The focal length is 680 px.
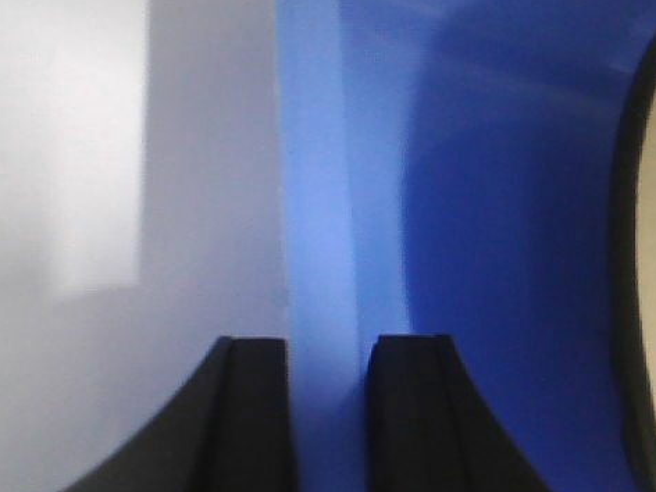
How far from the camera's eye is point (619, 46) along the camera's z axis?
24.3 centimetres

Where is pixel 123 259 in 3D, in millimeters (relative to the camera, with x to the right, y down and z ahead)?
(-52, 3, 176)

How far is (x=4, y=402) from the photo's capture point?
0.158 m

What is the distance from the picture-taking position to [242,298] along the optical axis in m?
0.187

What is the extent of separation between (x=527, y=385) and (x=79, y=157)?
0.137 meters

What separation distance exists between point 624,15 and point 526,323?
0.117 meters

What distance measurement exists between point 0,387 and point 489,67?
0.169 m

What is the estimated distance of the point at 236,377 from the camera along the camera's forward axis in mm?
93

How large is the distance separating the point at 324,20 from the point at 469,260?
0.321 ft

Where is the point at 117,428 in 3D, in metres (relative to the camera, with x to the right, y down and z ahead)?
(-0.050, 0.043, 0.168)

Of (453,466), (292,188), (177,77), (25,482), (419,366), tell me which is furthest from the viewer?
(177,77)

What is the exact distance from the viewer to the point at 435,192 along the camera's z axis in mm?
203

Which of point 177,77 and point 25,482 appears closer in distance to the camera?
point 25,482

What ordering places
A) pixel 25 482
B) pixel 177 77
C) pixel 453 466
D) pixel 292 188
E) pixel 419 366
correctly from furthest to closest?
pixel 177 77, pixel 25 482, pixel 292 188, pixel 419 366, pixel 453 466

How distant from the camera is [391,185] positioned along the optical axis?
198mm

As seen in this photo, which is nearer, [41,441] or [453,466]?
[453,466]

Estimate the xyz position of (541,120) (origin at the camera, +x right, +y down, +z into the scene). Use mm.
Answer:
(72, -43, 229)

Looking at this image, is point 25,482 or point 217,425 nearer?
point 217,425

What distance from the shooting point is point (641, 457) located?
0.362ft

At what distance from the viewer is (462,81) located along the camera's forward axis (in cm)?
21.8

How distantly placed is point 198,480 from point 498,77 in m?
0.186

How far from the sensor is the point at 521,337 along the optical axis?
0.202 meters

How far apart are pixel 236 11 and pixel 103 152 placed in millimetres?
63
